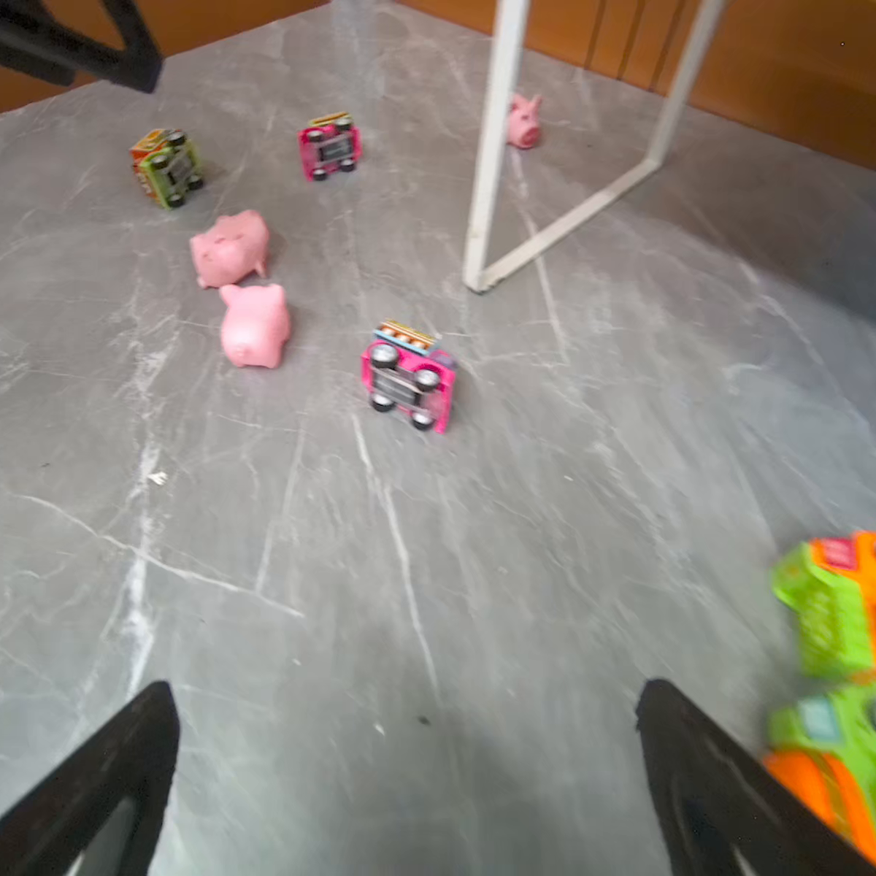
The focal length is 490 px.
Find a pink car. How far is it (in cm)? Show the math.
Position in the image: (406, 369)
Opposite edges: (362, 356), (452, 394)
Apparent size = sqrt((452 - 362)^2 + (394 - 356)^2) = 98 px
True size ≈ 4.5 cm
Depth = focal length * true size / apparent size = 490 * 4.5 / 98 = 22.5 cm
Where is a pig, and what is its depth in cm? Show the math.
Position in the image: (231, 247)
Opposite edges: (192, 257), (268, 240)
Apparent size = sqrt((268 - 192)^2 + (257 - 240)^2) = 78 px
True size ≈ 4.2 cm
Depth = focal length * true size / apparent size = 490 * 4.2 / 78 = 26.4 cm
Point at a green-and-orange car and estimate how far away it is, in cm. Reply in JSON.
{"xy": [840, 579], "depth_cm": 16.9}
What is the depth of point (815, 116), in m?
0.413
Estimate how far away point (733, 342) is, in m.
0.270
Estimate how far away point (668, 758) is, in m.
0.084
